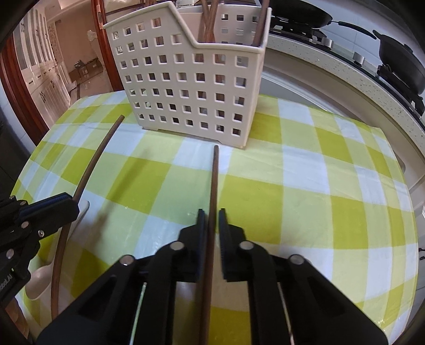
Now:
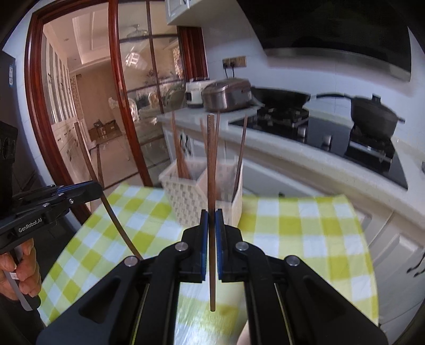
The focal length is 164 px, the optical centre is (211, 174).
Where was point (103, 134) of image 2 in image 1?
[85, 73]
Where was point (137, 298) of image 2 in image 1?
on the gripper
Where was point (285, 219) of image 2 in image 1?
[324, 132]
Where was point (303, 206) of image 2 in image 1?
[341, 123]
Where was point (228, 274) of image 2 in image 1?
on the gripper
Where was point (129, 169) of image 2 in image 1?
hidden
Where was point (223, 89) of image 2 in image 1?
out of view
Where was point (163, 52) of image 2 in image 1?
out of view
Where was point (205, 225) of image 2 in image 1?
on the gripper
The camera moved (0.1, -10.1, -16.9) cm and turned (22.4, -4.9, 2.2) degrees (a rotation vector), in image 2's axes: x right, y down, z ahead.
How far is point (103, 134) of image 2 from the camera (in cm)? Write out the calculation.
In image 1: (85, 73)
Lens distortion: too large to triangulate
Depth by eye ≈ 451.5 cm
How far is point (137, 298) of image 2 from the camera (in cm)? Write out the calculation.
In image 1: it moves with the camera, so can't triangulate
Depth by eye ≈ 5.1 cm
